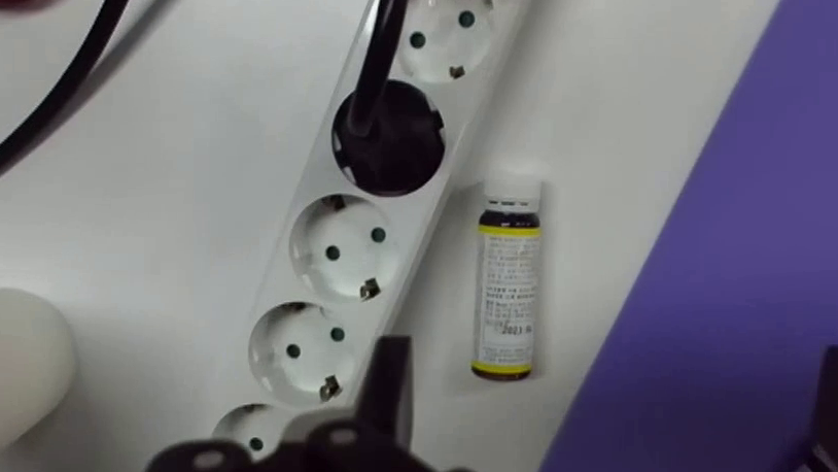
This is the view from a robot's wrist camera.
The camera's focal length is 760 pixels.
Q: Shifting my gaze from the power strip to the small bottle at (508, 293) in this shot, do my eyes move right or left?
A: right
Q: Counting sideways only, which of the power strip or the small bottle at (508, 293) sits farther from the right side of the frame?
A: the power strip
